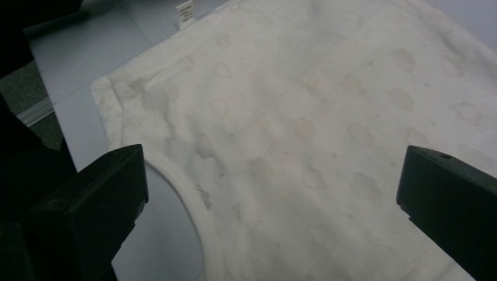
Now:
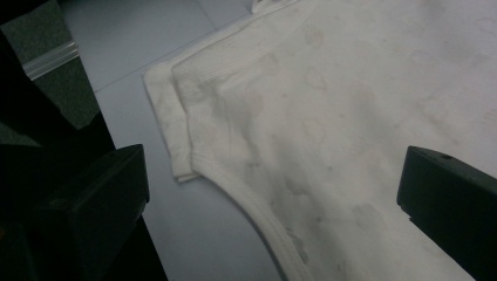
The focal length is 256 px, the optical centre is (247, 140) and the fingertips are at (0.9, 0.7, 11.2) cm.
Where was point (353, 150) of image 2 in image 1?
[250, 119]
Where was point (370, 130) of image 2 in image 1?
[263, 102]
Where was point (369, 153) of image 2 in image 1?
[262, 119]
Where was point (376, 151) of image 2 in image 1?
[267, 117]
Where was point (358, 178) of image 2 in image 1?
[252, 139]
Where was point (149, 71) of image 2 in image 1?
[94, 81]
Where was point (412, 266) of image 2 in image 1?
[294, 201]
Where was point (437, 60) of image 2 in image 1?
[314, 44]
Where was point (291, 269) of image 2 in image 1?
[198, 216]
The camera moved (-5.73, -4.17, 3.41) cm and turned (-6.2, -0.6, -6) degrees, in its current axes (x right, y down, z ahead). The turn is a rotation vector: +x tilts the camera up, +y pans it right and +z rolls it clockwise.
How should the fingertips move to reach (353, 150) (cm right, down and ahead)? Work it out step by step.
Same point in image 1: (250, 119)
Lens distortion: small
Corrected for the turn = (250, 119) rotated by (6.2, 0.6, 6) degrees = (256, 91)
Disparity in x = 256 - 353 = -97 px
Pixels from centre = 256 - 247 = 9 px
Depth = (focal length * move right - pixels from centre * move ahead) / disparity = (256 * (-5.73) - 9 * 3.41) / (-97) = (-1466.88 - 30.69) / (-97) = -1497.57 / (-97) = 15.4 cm
Right of the camera = (x - centre x) * depth / focal length = (353 - 247) * 15.4 / 256 = 6.4 cm
Down from the camera = (y - centre y) * depth / focal length = (150 - 140) * 15.4 / 256 = 0.6 cm
Offset = (right, down, depth) - fingertips = (6.4, 0.6, 15.4) - (0.9, 0.7, 11.2) = (5.5, -0.1, 4.2) cm
Is that point where the fingertips would close? no
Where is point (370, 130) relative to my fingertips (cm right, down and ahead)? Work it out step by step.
Same point in image 1: (263, 102)
Lens distortion: small
Corrected for the turn = (263, 102) rotated by (6.2, 0.6, 6) degrees = (272, 75)
Disparity in x = 272 - 370 = -98 px
Pixels from centre = 272 - 247 = 25 px
Depth = (focal length * move right - pixels from centre * move ahead) / disparity = (256 * (-5.73) - 25 * 3.41) / (-98) = (-1466.88 - 85.25) / (-98) = -1552.13 / (-98) = 15.8 cm
Right of the camera = (x - centre x) * depth / focal length = (370 - 247) * 15.8 / 256 = 7.6 cm
Down from the camera = (y - centre y) * depth / focal length = (130 - 140) * 15.8 / 256 = -0.6 cm
Offset = (right, down, depth) - fingertips = (7.6, -0.6, 15.8) - (0.9, 0.7, 11.2) = (6.7, -1.3, 4.6) cm
Is that point where the fingertips would close? no
